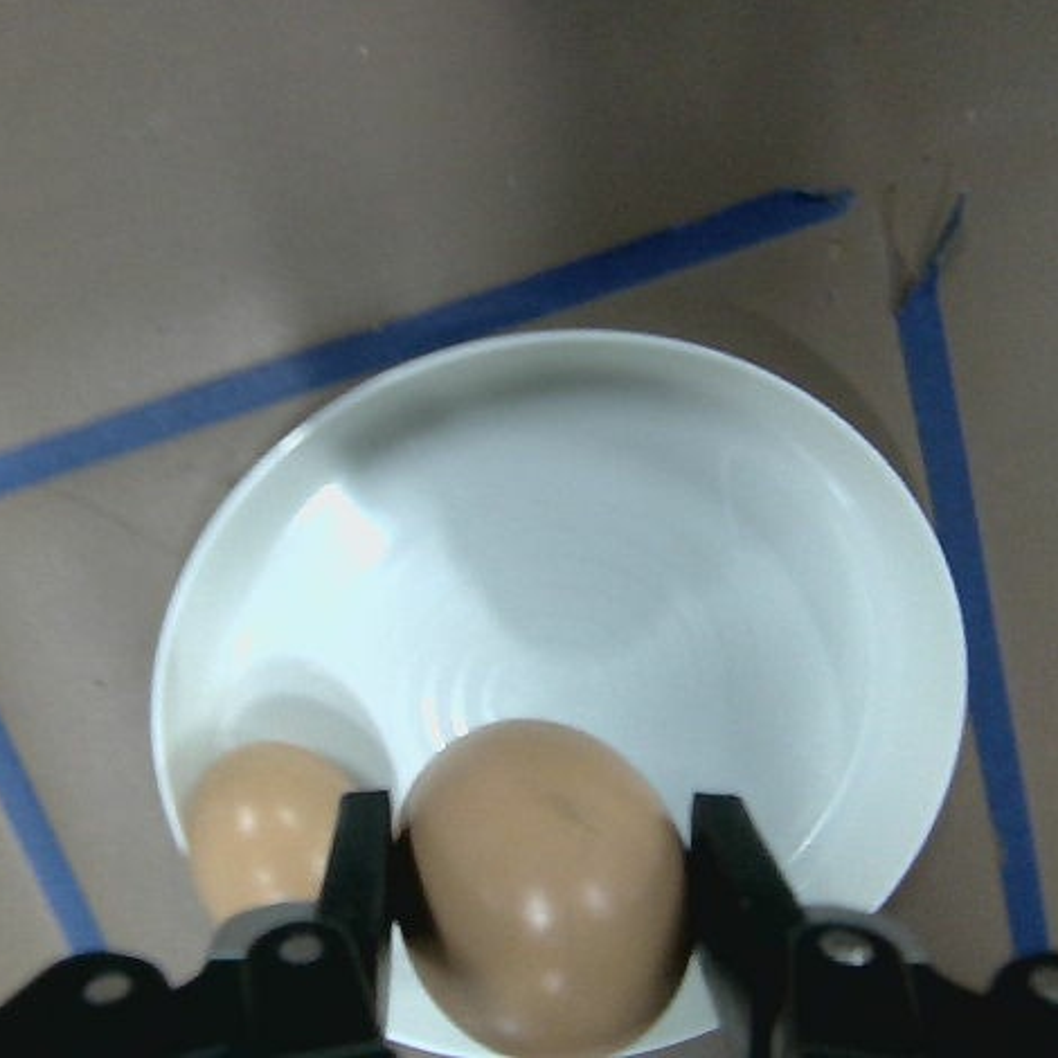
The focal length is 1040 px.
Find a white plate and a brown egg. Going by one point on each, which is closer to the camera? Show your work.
White plate: at (680, 543), depth ≈ 23.8 cm
Brown egg: at (543, 885), depth ≈ 13.3 cm
Depths: 13.3 < 23.8
Closer to the camera: brown egg
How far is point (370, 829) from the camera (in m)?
0.14
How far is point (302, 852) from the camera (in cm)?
22.4
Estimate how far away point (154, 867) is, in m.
0.27
